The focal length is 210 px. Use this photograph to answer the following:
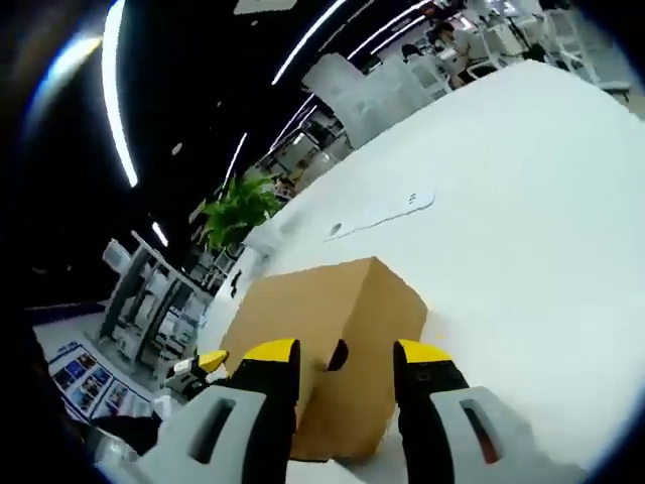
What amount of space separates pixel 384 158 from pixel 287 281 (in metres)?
0.451

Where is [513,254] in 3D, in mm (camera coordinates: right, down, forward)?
(153, 7, 138)

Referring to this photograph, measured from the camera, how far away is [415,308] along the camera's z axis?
16.5 centimetres

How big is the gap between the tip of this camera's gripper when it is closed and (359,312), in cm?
1.4

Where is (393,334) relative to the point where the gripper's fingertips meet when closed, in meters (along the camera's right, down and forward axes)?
(0.030, 0.010, 0.016)

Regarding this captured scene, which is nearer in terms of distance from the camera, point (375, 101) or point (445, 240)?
point (445, 240)

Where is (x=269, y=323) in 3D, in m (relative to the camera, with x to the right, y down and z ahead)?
(-0.070, 0.079, 0.201)

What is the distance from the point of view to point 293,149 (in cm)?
485.9

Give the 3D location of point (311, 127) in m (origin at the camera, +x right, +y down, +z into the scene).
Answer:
(-0.666, -3.097, 4.894)

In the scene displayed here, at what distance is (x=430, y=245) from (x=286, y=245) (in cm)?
55.5

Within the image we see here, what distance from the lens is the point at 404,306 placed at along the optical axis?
0.514ft

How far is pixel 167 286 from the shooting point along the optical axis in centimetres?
179.5

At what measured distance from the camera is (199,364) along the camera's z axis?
20.5cm

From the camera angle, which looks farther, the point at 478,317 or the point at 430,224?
the point at 430,224

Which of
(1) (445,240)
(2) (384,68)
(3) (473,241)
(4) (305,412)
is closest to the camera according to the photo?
(4) (305,412)

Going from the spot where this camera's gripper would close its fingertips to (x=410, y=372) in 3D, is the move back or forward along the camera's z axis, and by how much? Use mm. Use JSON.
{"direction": "back", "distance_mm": 57}

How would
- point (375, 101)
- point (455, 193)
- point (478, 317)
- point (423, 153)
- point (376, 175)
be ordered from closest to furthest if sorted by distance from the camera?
point (478, 317)
point (455, 193)
point (423, 153)
point (376, 175)
point (375, 101)

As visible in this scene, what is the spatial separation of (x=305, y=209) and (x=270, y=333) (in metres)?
0.700

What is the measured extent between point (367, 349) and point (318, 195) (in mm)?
754

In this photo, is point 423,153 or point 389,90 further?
point 389,90

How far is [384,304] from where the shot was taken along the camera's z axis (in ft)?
0.473

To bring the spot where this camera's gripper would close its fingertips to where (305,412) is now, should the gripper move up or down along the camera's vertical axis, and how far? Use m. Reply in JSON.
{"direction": "down", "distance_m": 0.042}

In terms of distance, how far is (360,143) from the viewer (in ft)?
3.216

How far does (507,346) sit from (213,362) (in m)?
0.311

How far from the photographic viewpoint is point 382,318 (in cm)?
14.1

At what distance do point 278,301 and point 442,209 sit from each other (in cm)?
22.8

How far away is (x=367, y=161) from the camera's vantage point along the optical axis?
25.07 inches
